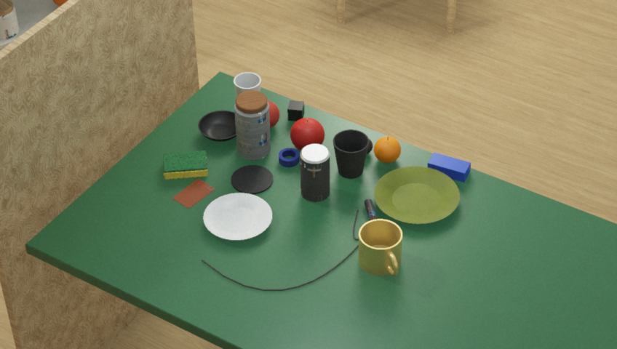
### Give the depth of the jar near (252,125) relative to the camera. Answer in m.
~3.00 meters

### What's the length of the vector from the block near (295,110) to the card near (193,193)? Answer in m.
~0.35 meters

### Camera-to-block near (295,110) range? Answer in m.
~3.16 meters

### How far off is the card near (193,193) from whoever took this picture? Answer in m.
~2.99 meters

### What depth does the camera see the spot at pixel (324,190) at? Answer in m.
~2.94 meters

